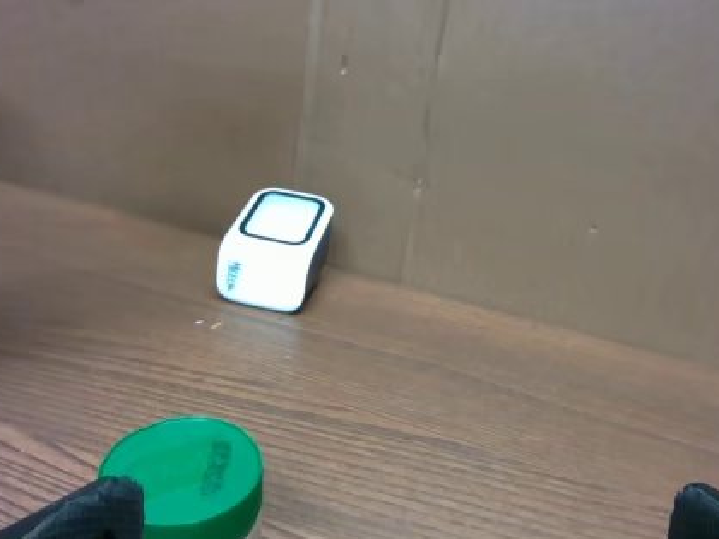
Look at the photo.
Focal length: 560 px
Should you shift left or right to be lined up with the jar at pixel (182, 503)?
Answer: left
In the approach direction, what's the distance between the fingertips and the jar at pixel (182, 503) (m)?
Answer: 0.092 metres
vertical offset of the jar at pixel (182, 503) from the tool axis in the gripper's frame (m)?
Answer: down 0.089 metres
